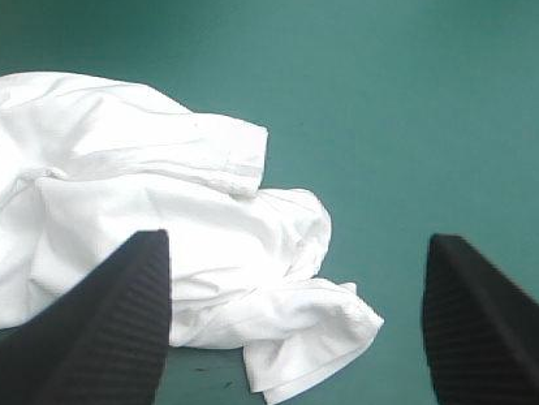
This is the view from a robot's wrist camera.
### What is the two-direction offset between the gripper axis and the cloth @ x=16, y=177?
Left 0.184 m and down 0.120 m

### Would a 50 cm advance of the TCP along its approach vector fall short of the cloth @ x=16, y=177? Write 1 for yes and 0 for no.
0

